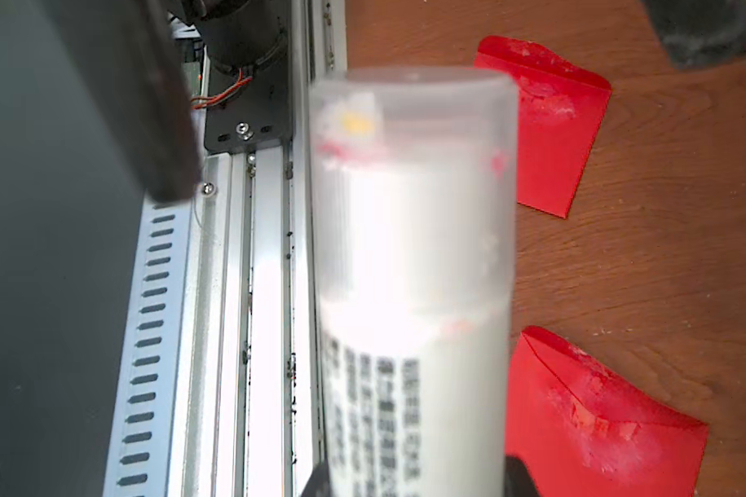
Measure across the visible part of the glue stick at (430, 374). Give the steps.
Physical size ≈ 2.2 cm
Edge pixels: (323, 374), (506, 374)
Size in pixels = 506 − 323 = 183 px
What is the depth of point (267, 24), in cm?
44.8
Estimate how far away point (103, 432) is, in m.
0.338
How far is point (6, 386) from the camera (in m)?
0.358
